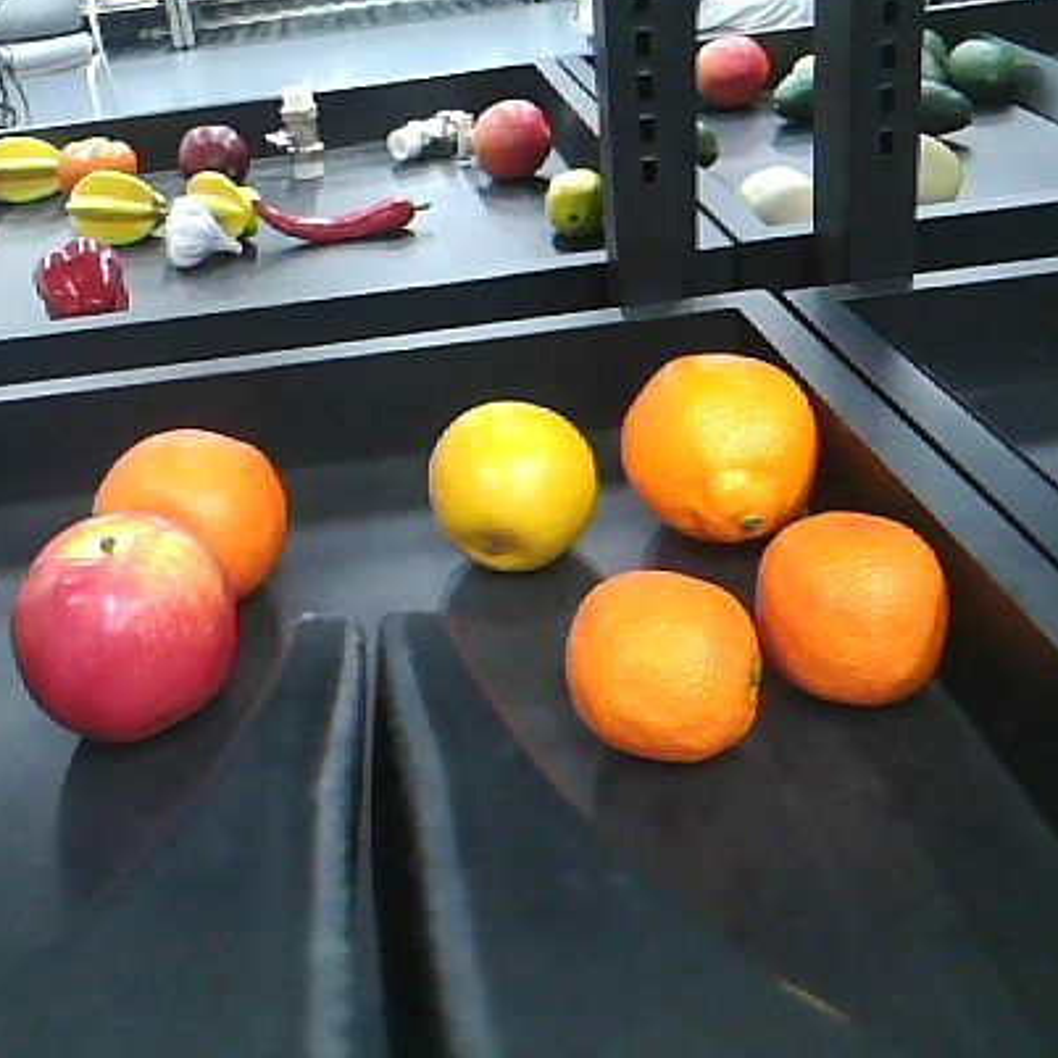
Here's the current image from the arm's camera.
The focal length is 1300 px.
the oranges camera range ... 48.0 centimetres
the oranges width ... 7.2 centimetres
